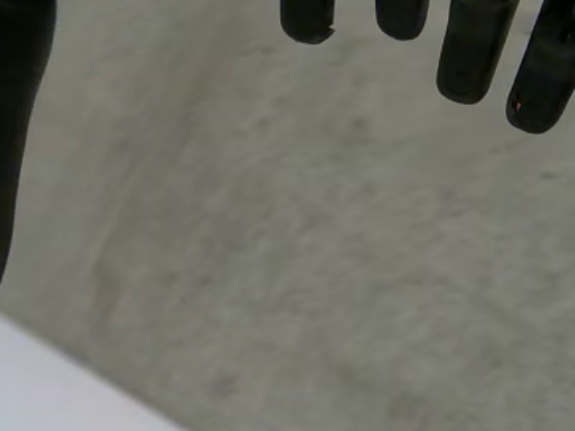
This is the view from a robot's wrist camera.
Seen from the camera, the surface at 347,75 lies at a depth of 0.68 m.
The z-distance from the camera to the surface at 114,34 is 0.72 m.
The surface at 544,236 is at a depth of 0.64 m.
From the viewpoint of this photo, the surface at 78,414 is 0.63 m away.
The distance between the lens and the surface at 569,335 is 0.64 m.
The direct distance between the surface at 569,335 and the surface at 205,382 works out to 0.40 m.
